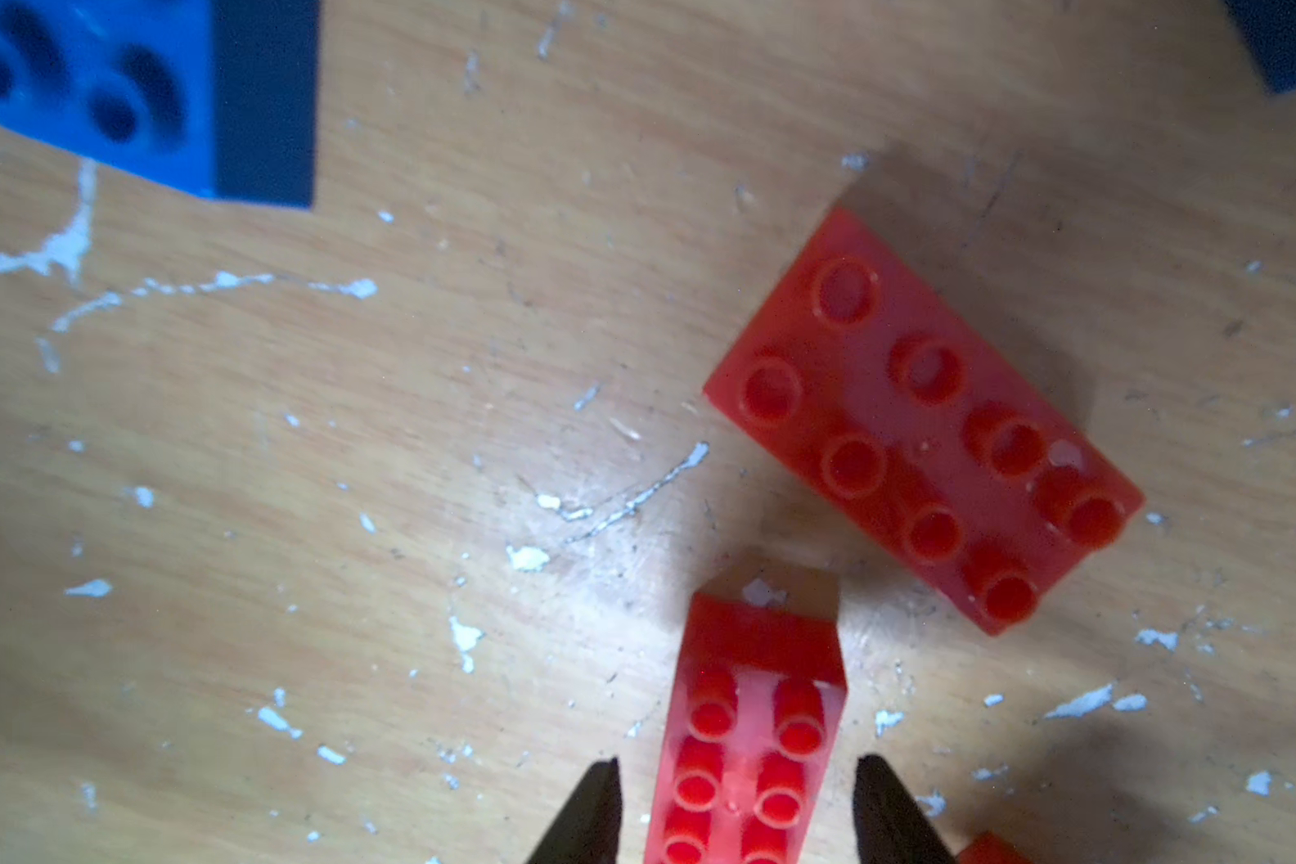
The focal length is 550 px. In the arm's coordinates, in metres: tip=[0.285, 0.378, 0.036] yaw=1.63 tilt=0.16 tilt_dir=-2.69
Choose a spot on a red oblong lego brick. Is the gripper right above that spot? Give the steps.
Red oblong lego brick: at (744, 780)
Going straight down, the gripper lands at: (728, 752)
Offset right in the picture: about 0.004 m
Offset up in the picture: about -0.007 m
Picture right, in the arm's axes = (cos(yaw), sin(yaw)) = (cos(1.63), sin(1.63)) = (-0.059, 0.998)
Picture up, in the arm's axes = (-sin(yaw), cos(yaw)) = (-0.998, -0.059)
Move = offset right * picture right + offset up * picture up = 0.004 * (-0.059, 0.998) + (-0.007) * (-0.998, -0.059) = (0.007, 0.004) m
Goal = tip + move = (0.285, 0.378) + (0.007, 0.004) = (0.292, 0.382) m
Length of the move = sqrt(0.007^2 + 0.004^2) = 0.008 m
Lined up (within 0.02 m)? 0.008 < 0.02, so yes
